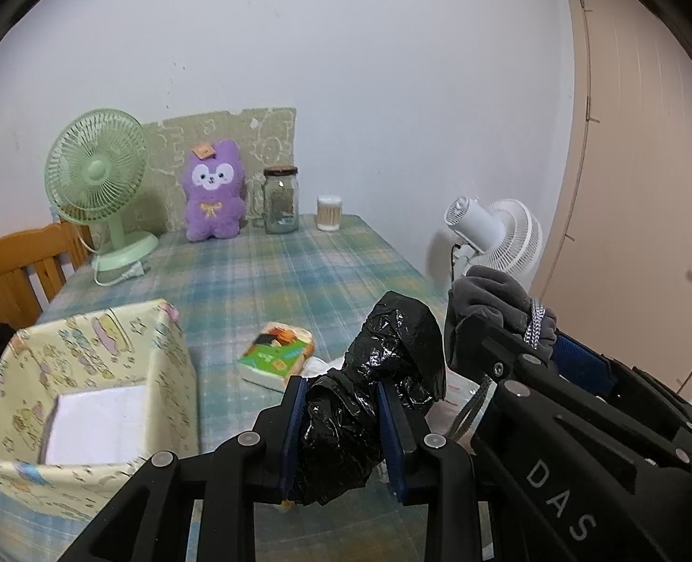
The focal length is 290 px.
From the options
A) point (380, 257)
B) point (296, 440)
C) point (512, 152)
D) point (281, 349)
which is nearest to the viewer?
point (296, 440)

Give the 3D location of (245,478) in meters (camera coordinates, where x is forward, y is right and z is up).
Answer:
(0.057, -0.025, -0.049)

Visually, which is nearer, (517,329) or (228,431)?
(517,329)

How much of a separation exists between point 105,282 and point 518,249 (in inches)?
35.70

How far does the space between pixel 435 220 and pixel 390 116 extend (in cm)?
34.9

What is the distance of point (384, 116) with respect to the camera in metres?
0.654

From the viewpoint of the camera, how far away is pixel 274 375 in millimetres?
244

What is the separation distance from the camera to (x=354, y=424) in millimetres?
98

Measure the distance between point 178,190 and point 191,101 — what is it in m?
0.217

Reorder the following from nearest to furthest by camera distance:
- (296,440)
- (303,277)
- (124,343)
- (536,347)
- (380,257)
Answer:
(296,440)
(536,347)
(124,343)
(303,277)
(380,257)

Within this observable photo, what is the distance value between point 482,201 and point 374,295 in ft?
2.247

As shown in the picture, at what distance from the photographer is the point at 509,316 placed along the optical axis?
11.5 cm

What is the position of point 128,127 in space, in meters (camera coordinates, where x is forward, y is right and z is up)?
(0.347, -0.372, 0.284)

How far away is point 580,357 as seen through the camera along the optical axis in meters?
0.101

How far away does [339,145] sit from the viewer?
26.07 inches

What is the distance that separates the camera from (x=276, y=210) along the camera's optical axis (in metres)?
0.580

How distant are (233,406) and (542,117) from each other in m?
1.234

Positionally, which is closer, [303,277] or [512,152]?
[303,277]

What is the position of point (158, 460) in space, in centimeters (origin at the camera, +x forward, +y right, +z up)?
(5.6, -5.2, -4.8)

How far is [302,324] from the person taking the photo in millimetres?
344

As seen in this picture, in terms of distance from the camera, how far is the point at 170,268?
450 mm

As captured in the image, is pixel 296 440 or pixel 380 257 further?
pixel 380 257
